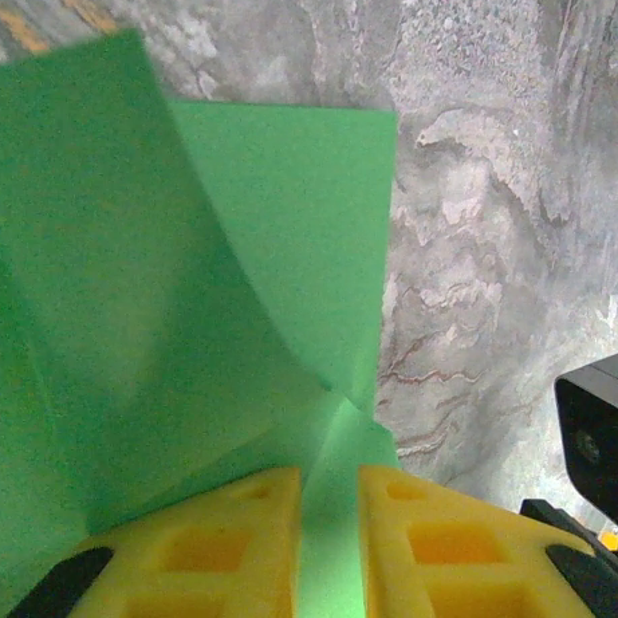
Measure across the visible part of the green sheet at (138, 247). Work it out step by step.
Real size: about 6.0 cm
Edge pixels: (138, 40), (138, 514)
Apparent size = 514 - 40 = 474 px
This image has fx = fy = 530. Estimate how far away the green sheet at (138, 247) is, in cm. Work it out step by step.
Depth = focal length * real size / apparent size = 530 * 6.0 / 474 = 6.7 cm
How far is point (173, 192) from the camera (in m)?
0.064
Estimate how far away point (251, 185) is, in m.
0.073
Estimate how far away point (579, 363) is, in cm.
27.6
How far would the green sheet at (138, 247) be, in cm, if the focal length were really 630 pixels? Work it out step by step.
Depth = focal length * real size / apparent size = 630 * 6.0 / 474 = 8.0 cm
